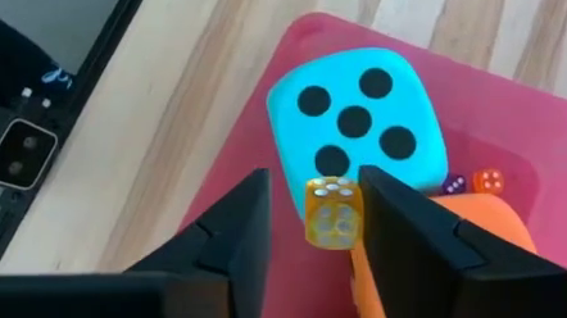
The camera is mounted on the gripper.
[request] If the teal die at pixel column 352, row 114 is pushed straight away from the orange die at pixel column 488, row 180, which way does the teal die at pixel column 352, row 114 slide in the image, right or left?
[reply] Left.
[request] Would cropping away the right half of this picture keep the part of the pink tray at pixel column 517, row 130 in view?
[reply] No.
